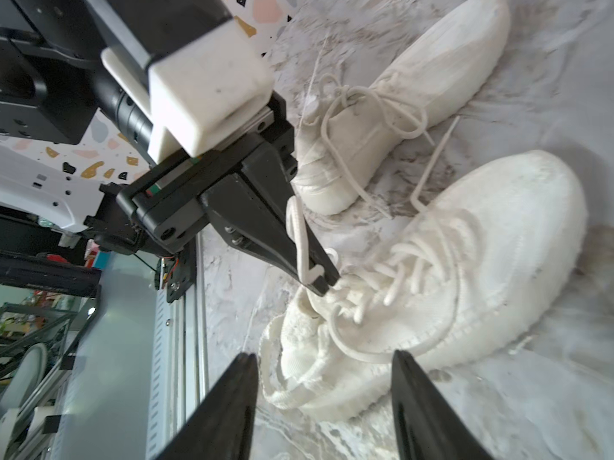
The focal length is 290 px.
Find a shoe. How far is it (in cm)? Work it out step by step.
Position in the image: (454, 288)
Opposite edges: (273, 404), (582, 194)
Size in pixels = sqrt((582 - 273)^2 + (404 - 194)^2) = 374 px
Real size ≈ 21.8 cm
Distance from the camera = focal length * real size / size in pixels = 290 * 21.8 / 374 = 16.9 cm
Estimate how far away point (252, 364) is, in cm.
9.0
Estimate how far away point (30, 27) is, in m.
0.14
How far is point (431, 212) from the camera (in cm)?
19.2
